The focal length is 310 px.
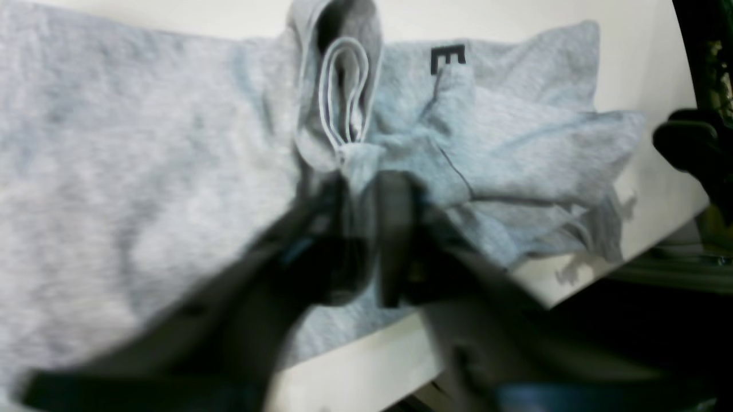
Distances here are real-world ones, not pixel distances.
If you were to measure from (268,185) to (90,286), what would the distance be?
0.281 ft

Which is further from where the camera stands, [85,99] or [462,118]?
[462,118]

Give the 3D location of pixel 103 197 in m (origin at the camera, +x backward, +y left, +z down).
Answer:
(-0.135, 0.118, -0.005)

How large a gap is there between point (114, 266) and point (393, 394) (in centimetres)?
16.6

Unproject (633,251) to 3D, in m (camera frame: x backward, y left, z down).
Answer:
(-0.354, -0.300, 0.049)

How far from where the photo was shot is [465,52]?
24.7cm

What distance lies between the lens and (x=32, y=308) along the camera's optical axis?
12.1cm

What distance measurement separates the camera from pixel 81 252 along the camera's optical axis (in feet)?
0.428

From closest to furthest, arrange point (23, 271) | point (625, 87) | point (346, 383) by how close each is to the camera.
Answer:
point (23, 271)
point (346, 383)
point (625, 87)

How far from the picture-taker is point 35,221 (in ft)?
0.406

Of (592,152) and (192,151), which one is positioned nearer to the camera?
(192,151)

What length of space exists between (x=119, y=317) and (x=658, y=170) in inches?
21.82

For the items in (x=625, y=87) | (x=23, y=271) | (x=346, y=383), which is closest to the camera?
(x=23, y=271)

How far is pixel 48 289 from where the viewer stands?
0.407ft

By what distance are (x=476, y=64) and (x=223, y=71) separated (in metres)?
0.189

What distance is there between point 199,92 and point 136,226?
7.1 centimetres

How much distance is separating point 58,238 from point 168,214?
0.134ft

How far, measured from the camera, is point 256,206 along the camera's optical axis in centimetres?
15.5

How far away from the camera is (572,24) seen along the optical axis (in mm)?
331

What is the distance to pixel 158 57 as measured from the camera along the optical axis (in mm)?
148

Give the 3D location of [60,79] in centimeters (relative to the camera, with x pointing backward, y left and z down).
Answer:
(-12.9, 13.2, -5.5)

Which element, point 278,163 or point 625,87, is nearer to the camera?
point 278,163

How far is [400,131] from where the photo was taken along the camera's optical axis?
0.691ft
